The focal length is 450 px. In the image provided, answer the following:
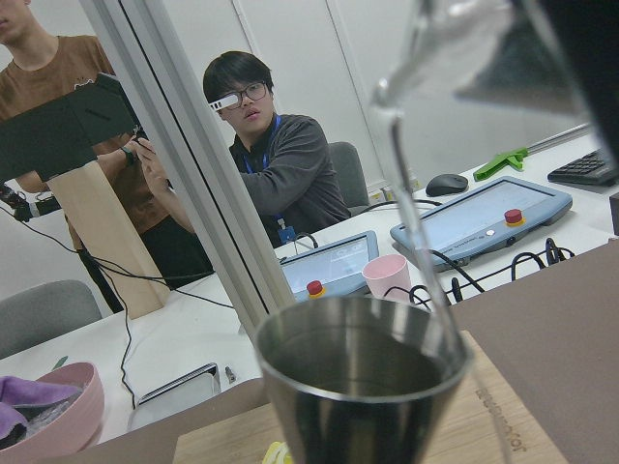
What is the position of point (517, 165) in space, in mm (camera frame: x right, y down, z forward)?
(498, -165, 1077)

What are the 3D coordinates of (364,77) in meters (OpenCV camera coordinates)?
(0.273, -0.792, 2.272)

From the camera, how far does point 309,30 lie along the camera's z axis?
217.0cm

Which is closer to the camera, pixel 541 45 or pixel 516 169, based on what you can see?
pixel 541 45

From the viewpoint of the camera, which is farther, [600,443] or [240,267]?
[240,267]

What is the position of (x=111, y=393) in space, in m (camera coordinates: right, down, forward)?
(-0.378, 0.304, 0.856)

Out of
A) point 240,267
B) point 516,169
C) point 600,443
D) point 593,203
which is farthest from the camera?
point 516,169

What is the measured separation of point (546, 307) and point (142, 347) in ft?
2.70

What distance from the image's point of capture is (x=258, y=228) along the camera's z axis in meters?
0.46

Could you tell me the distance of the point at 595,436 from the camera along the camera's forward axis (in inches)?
13.07

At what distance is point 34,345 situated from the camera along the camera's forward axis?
1.28 m

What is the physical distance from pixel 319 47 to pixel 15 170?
159.0 centimetres

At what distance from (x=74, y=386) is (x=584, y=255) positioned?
81.1 centimetres

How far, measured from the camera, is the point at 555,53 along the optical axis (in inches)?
8.21

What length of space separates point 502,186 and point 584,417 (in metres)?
0.69

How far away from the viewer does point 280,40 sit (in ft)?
7.13

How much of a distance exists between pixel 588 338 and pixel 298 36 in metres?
2.08

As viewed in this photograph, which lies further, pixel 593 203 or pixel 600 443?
pixel 593 203

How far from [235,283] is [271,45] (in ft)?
6.44

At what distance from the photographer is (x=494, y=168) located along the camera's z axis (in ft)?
3.69

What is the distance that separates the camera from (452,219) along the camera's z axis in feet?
3.00

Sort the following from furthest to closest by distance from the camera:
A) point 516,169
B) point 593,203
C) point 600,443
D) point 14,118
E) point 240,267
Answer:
point 516,169 → point 14,118 → point 593,203 → point 240,267 → point 600,443

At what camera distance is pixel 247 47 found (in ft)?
7.12
